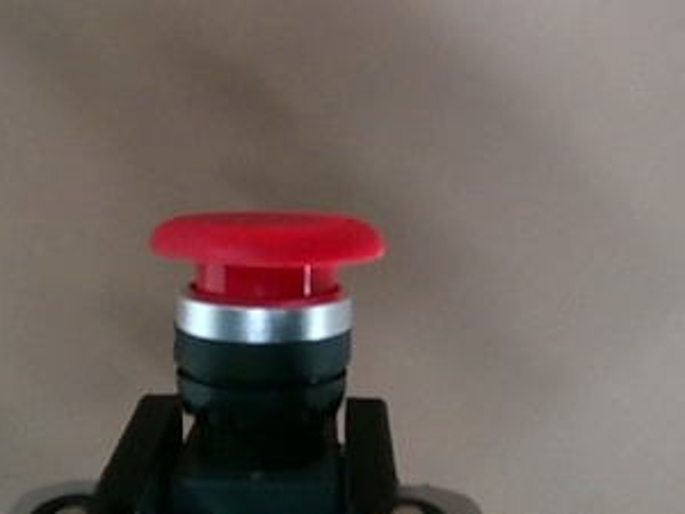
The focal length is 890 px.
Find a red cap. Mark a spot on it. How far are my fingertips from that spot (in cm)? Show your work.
Where the fingertips would meet: pixel (267, 453), depth ≈ 16.4 cm
Red cap: pixel (256, 254), depth ≈ 13.8 cm
Forward = object depth - fingertip depth = 13.8 - 16.4 = -2.6 cm
Right of the fingertips ≈ 0.0 cm
Down from the fingertips ≈ -4.1 cm
Distance = √(forward² + right² + down²) = √((-2.6)² + 0.0² + (-4.1)²) = 4.9 cm
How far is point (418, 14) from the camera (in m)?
0.22
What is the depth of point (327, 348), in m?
0.14
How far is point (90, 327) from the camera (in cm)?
24.5
